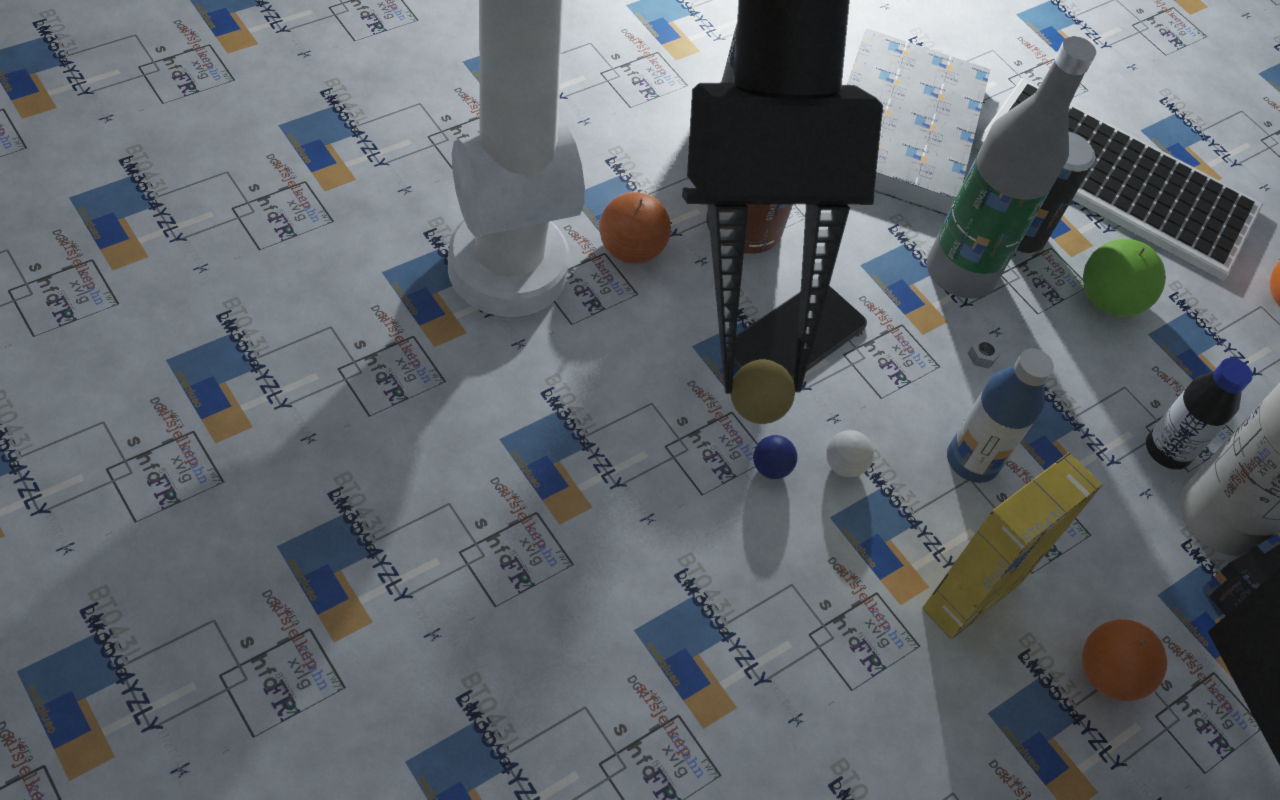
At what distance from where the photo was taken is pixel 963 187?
4.443ft

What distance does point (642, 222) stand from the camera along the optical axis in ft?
4.39

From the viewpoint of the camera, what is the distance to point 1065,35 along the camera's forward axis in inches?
66.47

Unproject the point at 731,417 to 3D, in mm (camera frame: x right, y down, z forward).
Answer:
(85, 16, 1302)

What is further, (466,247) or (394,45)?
(394,45)

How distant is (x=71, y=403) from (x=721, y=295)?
0.66 meters

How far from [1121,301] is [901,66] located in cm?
37.5

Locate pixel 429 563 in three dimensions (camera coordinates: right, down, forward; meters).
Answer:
(-0.176, 0.137, 1.173)

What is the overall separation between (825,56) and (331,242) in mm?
708

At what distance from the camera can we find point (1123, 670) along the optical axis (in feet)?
3.78

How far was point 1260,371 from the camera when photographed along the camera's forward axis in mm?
1432

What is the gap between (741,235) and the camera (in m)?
0.81

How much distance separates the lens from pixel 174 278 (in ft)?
4.25

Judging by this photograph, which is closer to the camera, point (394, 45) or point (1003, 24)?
point (394, 45)

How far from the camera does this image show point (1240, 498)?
1.24m

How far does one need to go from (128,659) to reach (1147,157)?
117.6cm

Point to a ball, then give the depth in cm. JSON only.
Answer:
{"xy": [762, 391], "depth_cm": 84.4}

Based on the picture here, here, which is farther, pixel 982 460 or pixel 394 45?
pixel 394 45
